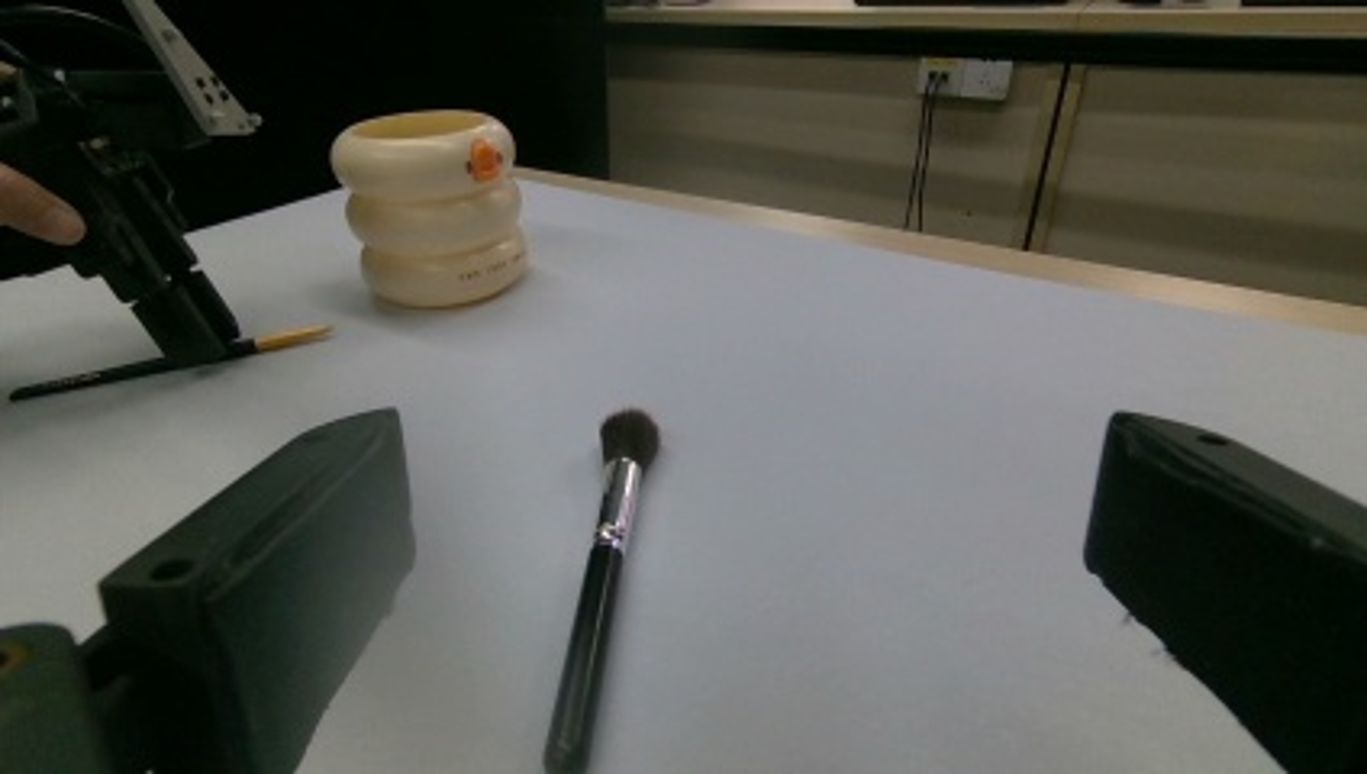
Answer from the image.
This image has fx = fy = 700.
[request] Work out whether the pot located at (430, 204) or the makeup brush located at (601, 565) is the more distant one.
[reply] pot
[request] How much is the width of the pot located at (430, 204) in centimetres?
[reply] 9.7
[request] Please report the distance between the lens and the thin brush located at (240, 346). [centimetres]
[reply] 37.4
